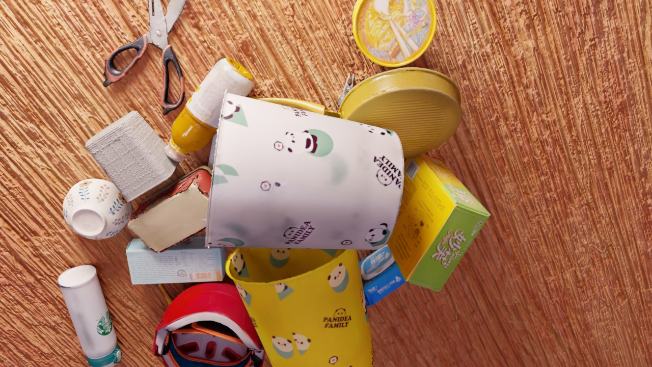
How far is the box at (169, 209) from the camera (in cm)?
81.0
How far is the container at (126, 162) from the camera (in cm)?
77.2
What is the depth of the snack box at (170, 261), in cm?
88.6
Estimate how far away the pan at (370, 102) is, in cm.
76.7
